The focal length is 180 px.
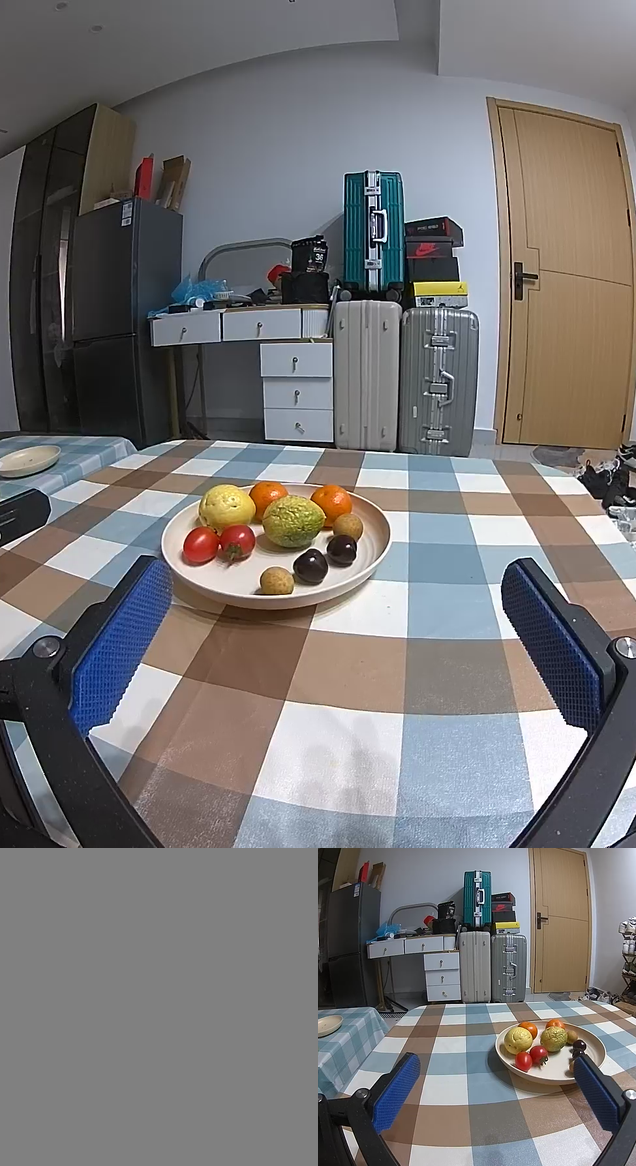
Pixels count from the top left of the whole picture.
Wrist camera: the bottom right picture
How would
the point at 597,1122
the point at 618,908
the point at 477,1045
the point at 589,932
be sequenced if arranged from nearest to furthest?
the point at 597,1122 → the point at 477,1045 → the point at 618,908 → the point at 589,932

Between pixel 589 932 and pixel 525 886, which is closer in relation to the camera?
pixel 525 886

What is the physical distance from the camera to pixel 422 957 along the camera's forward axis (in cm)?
210.0

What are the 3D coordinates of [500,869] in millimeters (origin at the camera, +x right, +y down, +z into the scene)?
(250, -1716, 1822)

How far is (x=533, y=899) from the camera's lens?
1.974 meters

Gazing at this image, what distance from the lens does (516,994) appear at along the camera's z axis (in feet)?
5.993

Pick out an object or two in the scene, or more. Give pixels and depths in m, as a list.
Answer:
- cream plate (591,1045): 0.299 m

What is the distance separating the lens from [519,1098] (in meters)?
0.218

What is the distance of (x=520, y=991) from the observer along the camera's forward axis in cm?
183.0

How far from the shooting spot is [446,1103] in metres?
0.216

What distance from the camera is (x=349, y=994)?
171.6cm

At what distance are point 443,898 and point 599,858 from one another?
7.624ft

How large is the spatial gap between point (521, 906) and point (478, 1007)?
197.3 cm

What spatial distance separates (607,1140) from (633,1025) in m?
0.387

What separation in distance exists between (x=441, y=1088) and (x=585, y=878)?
3017mm

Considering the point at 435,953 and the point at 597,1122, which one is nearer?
the point at 597,1122

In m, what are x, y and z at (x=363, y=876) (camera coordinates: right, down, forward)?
(-1.476, -1.578, 1.525)

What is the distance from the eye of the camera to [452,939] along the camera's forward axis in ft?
5.556
